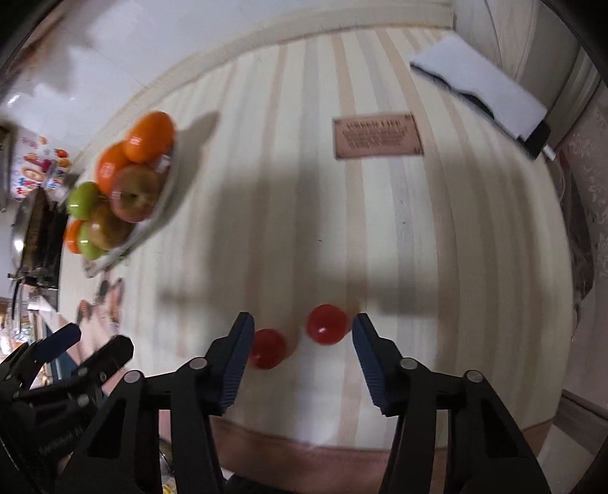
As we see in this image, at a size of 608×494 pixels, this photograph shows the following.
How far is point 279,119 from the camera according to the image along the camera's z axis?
0.683ft

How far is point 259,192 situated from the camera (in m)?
0.198

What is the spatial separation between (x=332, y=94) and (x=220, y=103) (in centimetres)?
15.7

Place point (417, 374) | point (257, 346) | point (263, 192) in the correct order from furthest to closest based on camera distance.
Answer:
1. point (263, 192)
2. point (257, 346)
3. point (417, 374)

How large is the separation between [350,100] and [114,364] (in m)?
0.283

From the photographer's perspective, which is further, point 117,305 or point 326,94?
point 117,305

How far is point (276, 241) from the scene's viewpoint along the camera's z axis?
7.21 inches

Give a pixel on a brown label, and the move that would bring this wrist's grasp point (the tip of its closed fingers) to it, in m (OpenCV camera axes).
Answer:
[377,136], offset (0.062, -0.138, 0.042)

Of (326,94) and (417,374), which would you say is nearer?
(417,374)

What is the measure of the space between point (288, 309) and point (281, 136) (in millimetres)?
158

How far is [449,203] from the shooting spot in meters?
0.145

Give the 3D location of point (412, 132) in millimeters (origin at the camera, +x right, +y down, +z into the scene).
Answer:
(93, -106, 162)

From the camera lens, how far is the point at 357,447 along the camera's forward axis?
0.432ft

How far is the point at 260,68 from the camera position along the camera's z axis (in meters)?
0.243

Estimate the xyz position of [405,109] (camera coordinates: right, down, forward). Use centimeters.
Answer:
(9.3, -13.5, 16.7)

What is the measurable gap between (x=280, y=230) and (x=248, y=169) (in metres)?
0.073

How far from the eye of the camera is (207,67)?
28.0cm

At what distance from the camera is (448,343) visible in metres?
0.129
